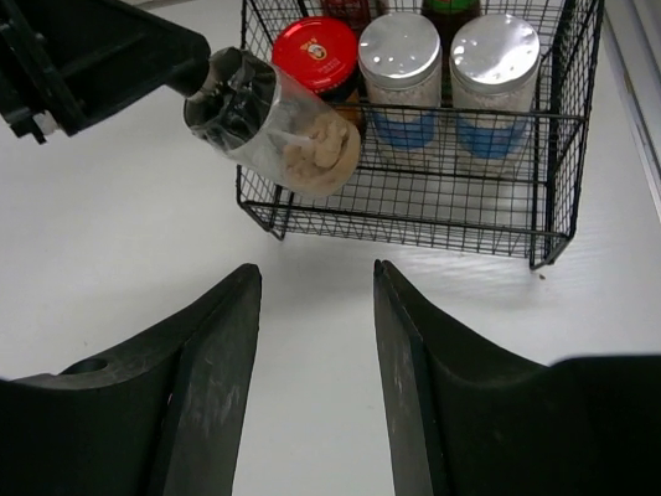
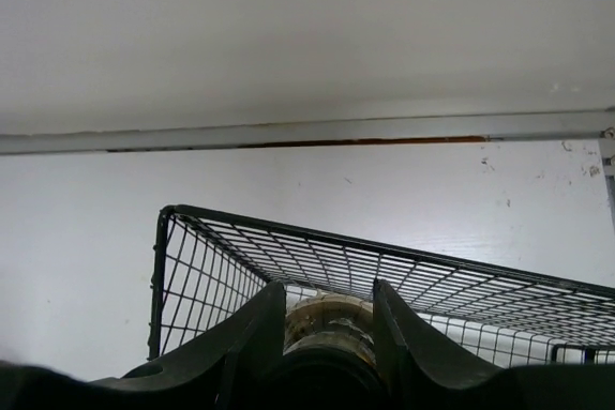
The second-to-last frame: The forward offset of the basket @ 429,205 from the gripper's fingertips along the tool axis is 23 centimetres.
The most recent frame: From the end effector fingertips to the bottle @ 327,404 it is 7 centimetres.
